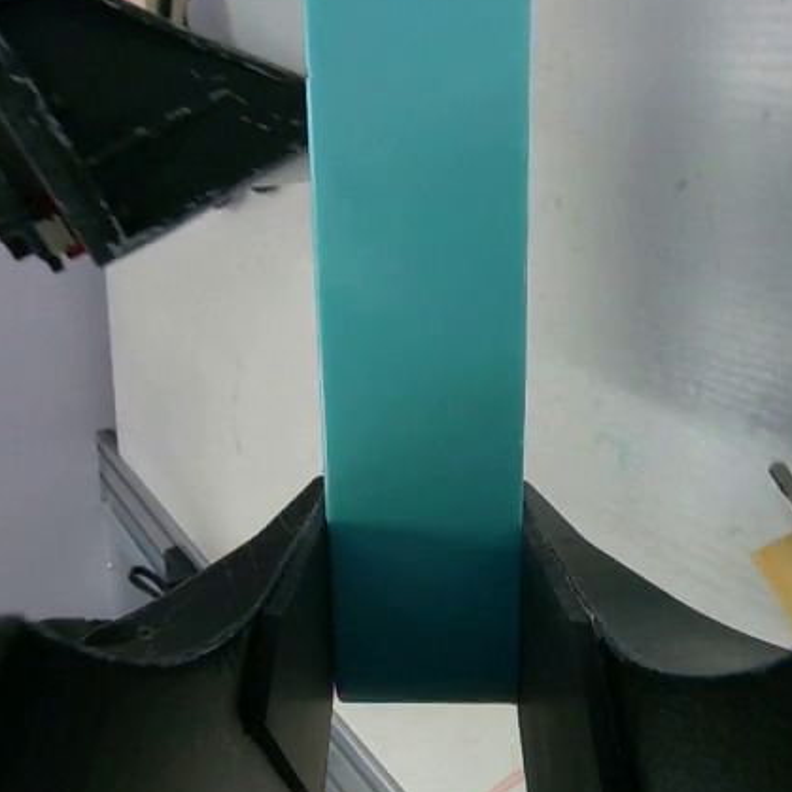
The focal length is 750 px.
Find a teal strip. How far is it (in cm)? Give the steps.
Pixel: (420, 25)
Opposite edges: (320, 321), (524, 321)
Apparent size = 524 - 320 = 204 px
Physical size ~ 2.9 cm
Distance from the camera = focal length * physical size / apparent size = 750 * 2.9 / 204 = 10.7 cm
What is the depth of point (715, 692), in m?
0.045
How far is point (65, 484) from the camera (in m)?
0.712
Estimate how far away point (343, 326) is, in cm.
10.6
